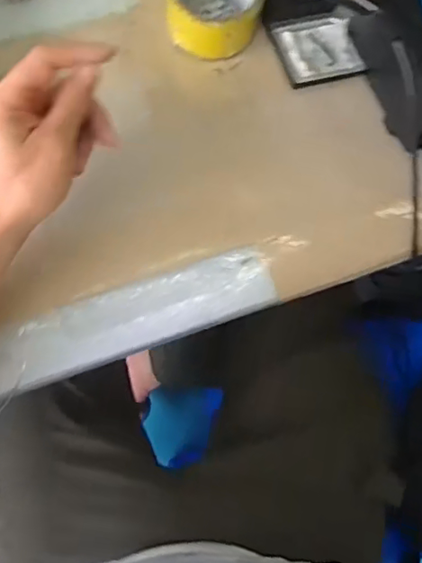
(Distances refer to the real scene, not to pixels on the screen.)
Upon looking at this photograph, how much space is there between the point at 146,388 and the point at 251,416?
0.496 m

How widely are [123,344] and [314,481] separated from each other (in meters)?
0.278

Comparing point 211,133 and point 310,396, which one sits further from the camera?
point 310,396

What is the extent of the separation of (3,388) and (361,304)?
1.519 feet

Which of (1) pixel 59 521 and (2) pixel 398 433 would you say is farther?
(2) pixel 398 433

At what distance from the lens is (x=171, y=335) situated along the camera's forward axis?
0.434 meters

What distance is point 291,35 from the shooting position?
507 mm

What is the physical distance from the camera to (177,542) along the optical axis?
0.533 metres

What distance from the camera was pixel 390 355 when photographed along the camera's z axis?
28.02 inches

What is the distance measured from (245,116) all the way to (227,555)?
38.8 cm

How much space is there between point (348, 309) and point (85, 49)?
471 millimetres

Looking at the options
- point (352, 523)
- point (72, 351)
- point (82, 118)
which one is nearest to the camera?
point (82, 118)

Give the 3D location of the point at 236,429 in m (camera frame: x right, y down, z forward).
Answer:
(0.026, 0.156, 0.599)

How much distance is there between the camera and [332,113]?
49.7 centimetres

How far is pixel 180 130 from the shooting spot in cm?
48.1

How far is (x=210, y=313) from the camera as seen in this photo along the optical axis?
43.9cm

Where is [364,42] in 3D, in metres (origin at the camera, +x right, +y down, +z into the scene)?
(0.142, -0.221, 0.498)

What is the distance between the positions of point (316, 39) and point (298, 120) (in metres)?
0.088

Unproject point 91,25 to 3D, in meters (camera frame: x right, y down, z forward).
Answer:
(-0.115, -0.248, 0.505)

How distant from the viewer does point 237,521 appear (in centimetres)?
55.5

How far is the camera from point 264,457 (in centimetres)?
58.3

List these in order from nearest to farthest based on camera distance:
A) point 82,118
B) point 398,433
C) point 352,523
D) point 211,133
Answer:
point 82,118
point 211,133
point 352,523
point 398,433
